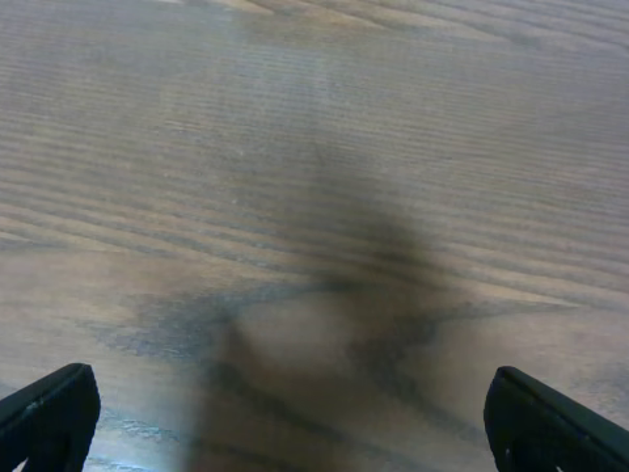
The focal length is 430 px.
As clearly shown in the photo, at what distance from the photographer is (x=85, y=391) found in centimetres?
8.9

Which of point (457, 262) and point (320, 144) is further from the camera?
point (320, 144)

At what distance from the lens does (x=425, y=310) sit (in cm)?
20.3

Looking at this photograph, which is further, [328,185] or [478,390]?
[328,185]

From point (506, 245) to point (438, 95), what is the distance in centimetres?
10.1

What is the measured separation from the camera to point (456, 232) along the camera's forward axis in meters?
0.223

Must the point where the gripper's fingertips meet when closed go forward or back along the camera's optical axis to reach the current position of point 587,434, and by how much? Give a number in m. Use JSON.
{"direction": "back", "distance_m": 0.028}

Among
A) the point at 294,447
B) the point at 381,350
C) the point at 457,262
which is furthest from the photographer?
the point at 457,262

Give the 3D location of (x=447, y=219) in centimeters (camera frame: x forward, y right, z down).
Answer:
(22.6, 6.9, -0.9)

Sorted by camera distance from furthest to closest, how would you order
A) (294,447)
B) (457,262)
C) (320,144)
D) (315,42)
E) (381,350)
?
(315,42), (320,144), (457,262), (381,350), (294,447)

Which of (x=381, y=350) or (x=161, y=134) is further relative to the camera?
(x=161, y=134)

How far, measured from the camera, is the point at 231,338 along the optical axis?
18.8 centimetres

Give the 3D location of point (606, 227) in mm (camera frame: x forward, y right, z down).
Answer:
(233, 154, -5)

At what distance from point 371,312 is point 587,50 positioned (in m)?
0.240

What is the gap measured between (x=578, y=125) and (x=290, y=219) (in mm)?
186

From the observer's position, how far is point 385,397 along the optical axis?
7.27 inches

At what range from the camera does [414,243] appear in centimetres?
21.8

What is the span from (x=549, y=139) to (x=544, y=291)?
97mm

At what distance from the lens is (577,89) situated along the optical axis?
10.83 inches

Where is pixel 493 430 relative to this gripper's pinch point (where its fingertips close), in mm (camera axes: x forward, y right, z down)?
(-1, 45, 8)

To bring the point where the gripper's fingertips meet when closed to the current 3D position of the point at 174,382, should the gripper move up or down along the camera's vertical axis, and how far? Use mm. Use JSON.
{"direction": "down", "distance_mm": 29}

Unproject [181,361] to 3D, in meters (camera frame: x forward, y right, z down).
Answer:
(0.182, -0.058, 0.055)

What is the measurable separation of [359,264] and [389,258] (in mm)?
15

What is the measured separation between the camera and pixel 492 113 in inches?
10.24

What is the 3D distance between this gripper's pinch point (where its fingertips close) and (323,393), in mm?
95

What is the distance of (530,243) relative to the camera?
0.736 feet

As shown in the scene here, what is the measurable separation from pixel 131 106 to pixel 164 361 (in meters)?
0.145
